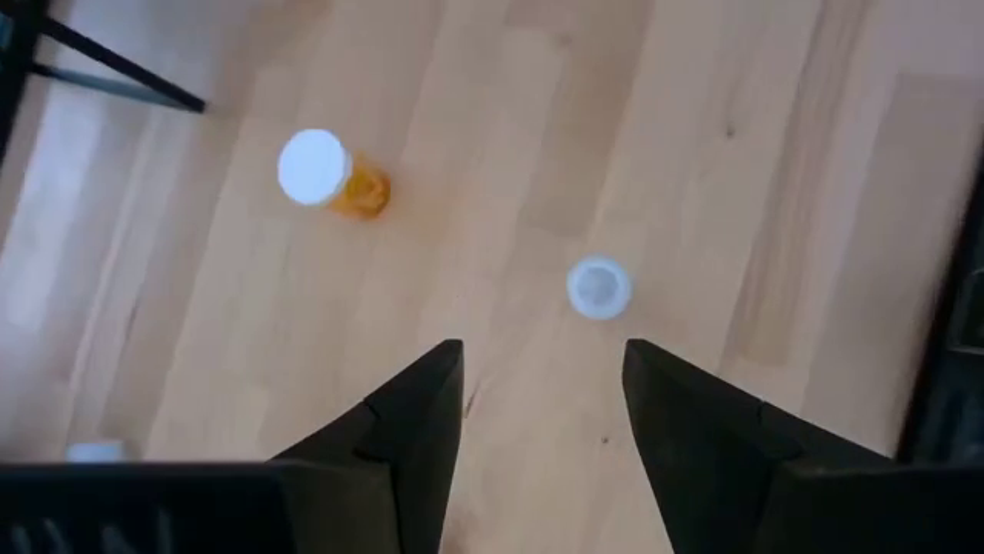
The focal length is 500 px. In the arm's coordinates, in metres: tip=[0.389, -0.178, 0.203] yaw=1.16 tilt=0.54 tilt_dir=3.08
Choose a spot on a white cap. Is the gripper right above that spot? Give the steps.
White cap: at (315, 160)
Going straight down, the gripper lands at: (581, 363)
Offset right in the image ≈ -0.147 m
Offset up in the image ≈ 0.118 m
Image right, in the arm's axes = (cos(yaw), sin(yaw)) = (cos(1.16), sin(1.16)) = (0.399, 0.917)
Image up, in the arm's axes = (-sin(yaw), cos(yaw)) = (-0.917, 0.399)
Move = offset right × image right + offset up × image up = -0.147 × (0.399, 0.917) + 0.118 × (-0.917, 0.399) = (-0.167, -0.088) m
New position = tip + move = (0.389, -0.178) + (-0.167, -0.088) = (0.222, -0.266) m
Length of the move = √((-0.167)² + (-0.088)²) = 0.189 m
Lined up (within 0.02 m)? 0.189 ≥ 0.02, so no
